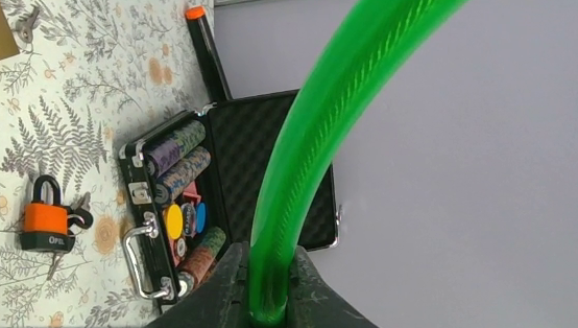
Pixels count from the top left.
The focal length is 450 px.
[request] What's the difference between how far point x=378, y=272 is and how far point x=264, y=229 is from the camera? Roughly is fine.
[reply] Roughly 73 centimeters.
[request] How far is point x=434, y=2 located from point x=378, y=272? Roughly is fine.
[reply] Roughly 81 centimeters.
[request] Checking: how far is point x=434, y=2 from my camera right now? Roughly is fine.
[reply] Roughly 8 centimeters.
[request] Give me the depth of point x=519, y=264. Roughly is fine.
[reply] Roughly 80 centimeters.
